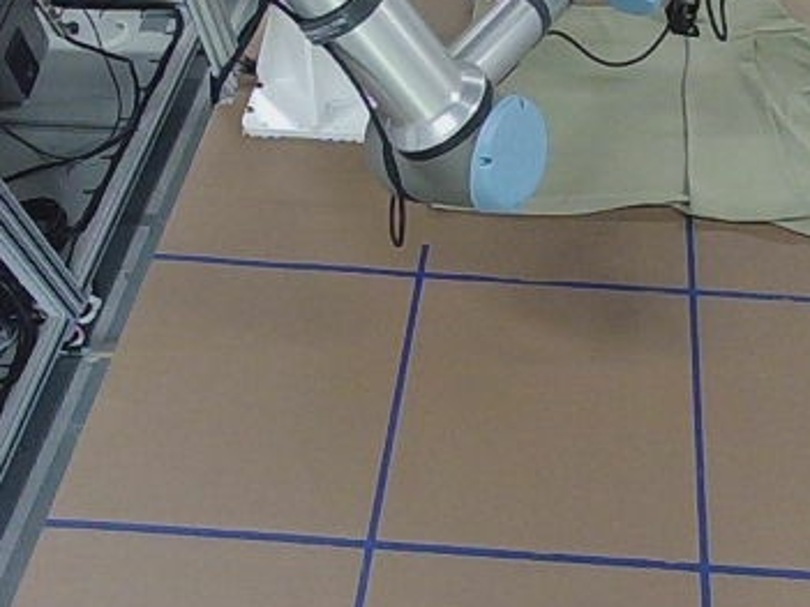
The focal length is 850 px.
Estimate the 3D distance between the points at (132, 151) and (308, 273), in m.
1.47
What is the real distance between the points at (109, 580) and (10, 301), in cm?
130.8
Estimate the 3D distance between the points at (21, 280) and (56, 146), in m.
0.65
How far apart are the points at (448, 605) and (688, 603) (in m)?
0.28
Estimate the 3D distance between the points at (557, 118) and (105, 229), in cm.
141.6
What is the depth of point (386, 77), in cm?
76.4
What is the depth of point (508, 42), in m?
1.05
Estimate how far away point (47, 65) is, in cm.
258.0
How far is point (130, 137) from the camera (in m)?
2.44
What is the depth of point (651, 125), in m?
1.44
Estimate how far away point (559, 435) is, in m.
1.11
